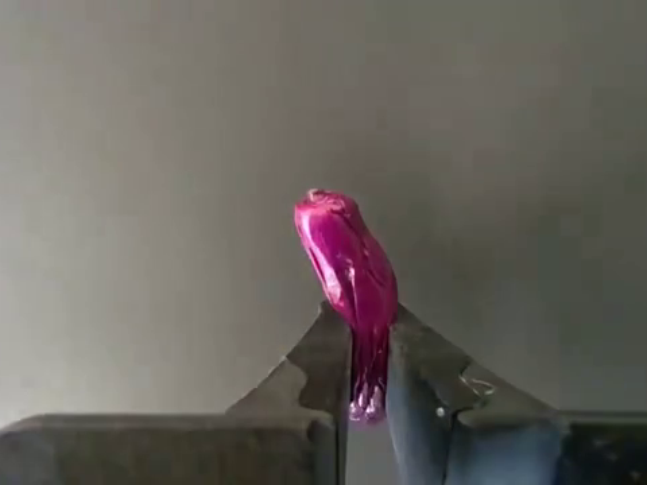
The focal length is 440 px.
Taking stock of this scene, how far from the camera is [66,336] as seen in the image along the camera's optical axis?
0.159 m

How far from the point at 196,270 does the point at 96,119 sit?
60 mm

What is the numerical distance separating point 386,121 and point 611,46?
0.200ft

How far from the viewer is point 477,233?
0.126 m

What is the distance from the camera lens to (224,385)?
0.150 metres

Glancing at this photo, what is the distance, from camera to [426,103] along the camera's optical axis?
124mm

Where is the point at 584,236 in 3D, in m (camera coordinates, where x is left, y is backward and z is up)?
(-0.073, -0.121, 0.002)

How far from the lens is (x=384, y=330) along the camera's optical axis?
0.304 ft

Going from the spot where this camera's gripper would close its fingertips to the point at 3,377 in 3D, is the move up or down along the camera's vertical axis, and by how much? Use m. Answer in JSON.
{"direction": "down", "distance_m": 0.033}

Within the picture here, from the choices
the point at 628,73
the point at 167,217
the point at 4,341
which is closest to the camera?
the point at 628,73

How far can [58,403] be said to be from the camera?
165 millimetres

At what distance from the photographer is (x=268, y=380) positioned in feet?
0.223

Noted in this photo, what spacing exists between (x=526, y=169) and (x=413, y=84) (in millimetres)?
40

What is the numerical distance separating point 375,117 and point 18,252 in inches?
5.35

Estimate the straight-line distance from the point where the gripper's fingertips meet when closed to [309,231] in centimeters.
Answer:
3.3

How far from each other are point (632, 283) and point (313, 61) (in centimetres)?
11.1

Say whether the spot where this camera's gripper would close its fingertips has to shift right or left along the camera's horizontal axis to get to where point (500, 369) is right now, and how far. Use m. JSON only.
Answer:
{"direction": "right", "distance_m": 0.043}

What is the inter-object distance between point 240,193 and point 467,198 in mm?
69

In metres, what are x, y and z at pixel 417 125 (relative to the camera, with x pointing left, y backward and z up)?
(-0.027, -0.125, 0.033)

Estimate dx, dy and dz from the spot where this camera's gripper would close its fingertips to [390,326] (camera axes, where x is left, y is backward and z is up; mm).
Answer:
(-3, 17, 2)

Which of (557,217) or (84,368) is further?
(84,368)

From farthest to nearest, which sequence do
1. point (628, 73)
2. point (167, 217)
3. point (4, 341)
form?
point (4, 341)
point (167, 217)
point (628, 73)

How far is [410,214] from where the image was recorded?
12.9cm

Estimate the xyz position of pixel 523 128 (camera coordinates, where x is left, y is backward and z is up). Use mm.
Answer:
(-55, -120, 31)

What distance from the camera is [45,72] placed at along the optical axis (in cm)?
14.5

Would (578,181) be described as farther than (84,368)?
No

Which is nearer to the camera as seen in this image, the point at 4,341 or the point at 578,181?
the point at 578,181
